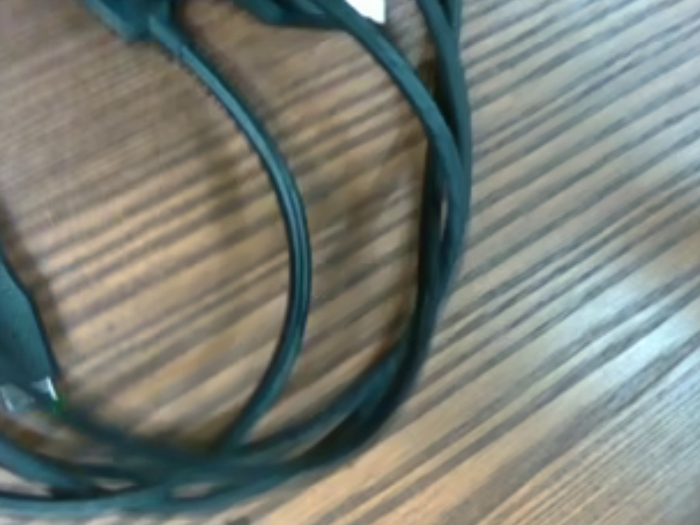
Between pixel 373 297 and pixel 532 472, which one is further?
pixel 532 472

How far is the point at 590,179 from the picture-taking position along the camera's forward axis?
0.737 ft

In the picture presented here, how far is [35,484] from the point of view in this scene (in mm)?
189

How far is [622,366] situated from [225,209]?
14.0 centimetres

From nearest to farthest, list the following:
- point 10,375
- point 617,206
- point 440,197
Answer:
point 10,375
point 440,197
point 617,206

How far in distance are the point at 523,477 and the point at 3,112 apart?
0.176 metres

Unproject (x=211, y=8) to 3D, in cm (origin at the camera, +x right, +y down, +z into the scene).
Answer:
(-3.1, -5.8, 18.2)

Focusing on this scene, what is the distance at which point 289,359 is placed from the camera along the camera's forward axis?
0.198m

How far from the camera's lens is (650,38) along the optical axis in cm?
22.3

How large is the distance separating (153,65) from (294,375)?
0.084 meters

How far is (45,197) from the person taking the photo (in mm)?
179

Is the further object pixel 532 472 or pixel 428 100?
pixel 532 472

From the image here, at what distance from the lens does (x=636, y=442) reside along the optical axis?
0.251 m

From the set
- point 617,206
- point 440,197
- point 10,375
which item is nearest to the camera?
point 10,375

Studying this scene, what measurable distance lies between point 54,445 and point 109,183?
2.53 inches

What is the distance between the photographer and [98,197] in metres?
0.182

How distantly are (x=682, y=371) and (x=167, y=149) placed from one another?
7.29 inches

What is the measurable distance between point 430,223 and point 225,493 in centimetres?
9.2

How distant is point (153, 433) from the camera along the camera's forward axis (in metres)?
0.195

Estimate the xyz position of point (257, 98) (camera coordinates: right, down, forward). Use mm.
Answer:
(-21, -39, 189)

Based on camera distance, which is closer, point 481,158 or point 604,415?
point 481,158

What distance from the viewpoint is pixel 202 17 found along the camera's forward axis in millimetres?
182

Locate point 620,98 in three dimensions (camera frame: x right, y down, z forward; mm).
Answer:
(83, -50, 223)
